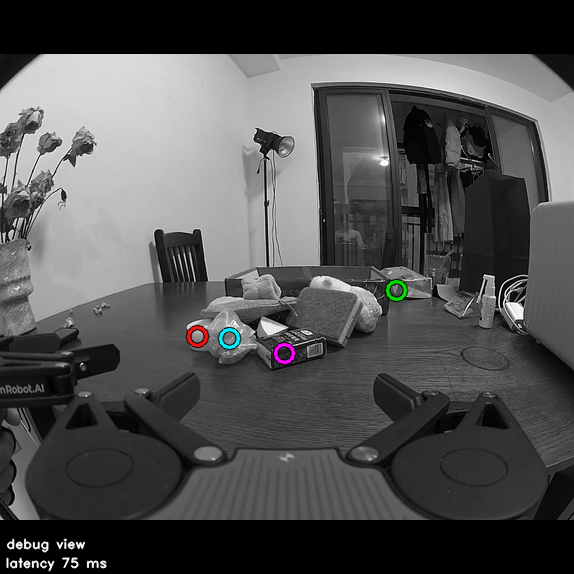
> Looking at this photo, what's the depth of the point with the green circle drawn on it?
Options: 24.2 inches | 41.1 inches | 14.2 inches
24.2 inches
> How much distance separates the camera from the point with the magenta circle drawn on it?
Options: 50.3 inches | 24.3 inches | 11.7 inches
11.7 inches
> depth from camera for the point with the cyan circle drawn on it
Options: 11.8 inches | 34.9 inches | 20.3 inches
11.8 inches
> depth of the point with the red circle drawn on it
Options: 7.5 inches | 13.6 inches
13.6 inches
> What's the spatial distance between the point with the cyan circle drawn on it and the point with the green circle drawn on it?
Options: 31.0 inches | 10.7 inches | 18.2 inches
18.2 inches
